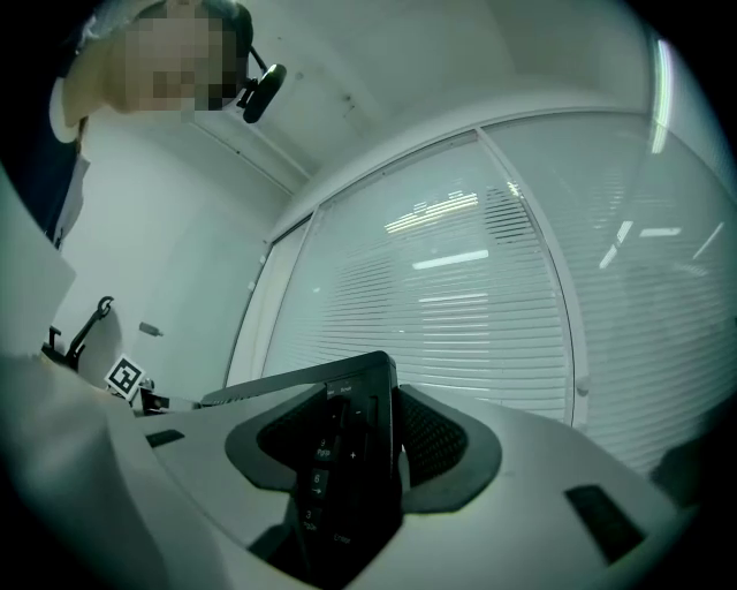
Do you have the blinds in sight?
yes
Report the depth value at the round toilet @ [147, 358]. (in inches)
not in frame
